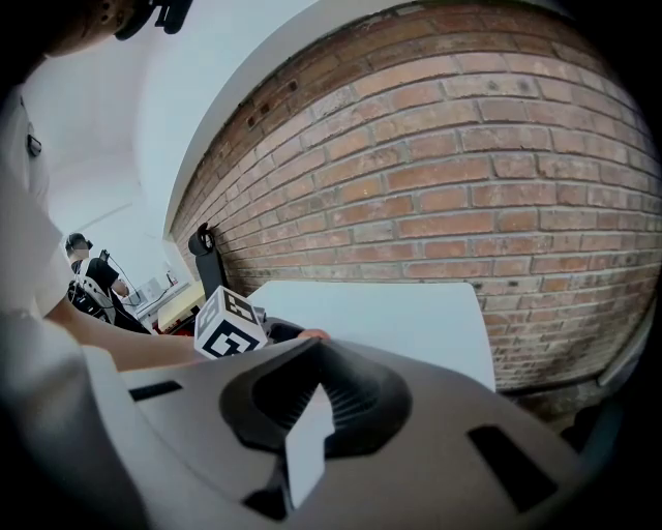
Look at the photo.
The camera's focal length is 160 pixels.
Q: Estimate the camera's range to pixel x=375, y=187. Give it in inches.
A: Looks like 13.4in.
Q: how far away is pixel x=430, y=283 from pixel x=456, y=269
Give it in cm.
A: Just about 7.7cm.
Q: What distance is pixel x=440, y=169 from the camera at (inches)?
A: Around 10.0in.
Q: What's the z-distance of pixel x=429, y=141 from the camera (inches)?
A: 9.3in, roughly.
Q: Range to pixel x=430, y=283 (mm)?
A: About 380mm.
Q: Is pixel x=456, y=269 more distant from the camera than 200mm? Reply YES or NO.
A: YES
